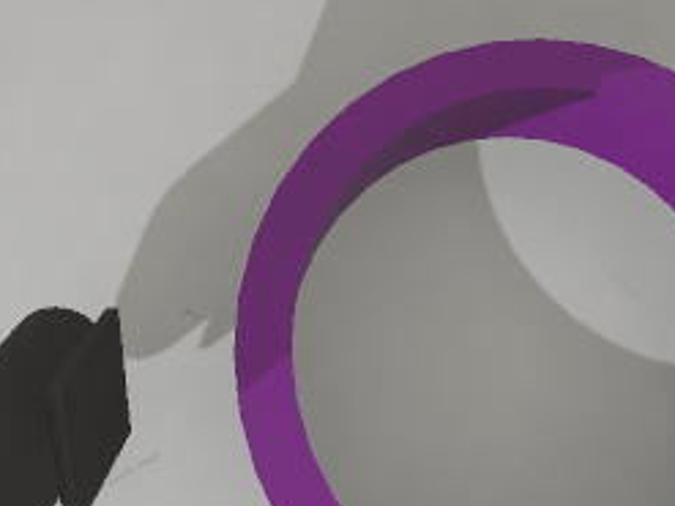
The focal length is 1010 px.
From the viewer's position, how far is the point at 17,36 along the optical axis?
0.550 feet

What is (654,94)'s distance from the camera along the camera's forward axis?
0.486 ft

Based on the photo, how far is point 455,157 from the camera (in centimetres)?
16.9

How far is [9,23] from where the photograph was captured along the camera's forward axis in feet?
0.551

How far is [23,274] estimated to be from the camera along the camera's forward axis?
0.525 feet

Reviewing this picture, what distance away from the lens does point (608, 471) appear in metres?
0.160

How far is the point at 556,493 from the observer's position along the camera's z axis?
6.27 inches

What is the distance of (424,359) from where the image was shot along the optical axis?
0.162 metres

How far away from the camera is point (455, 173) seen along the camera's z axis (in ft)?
0.553
